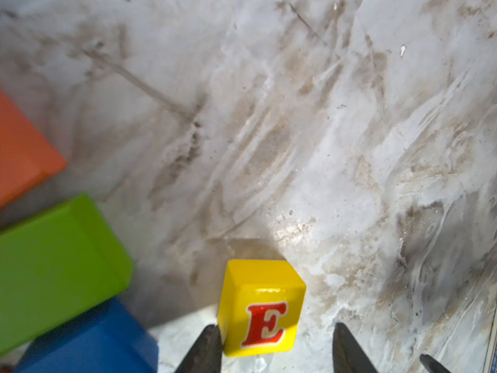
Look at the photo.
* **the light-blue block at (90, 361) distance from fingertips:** 6.1 cm
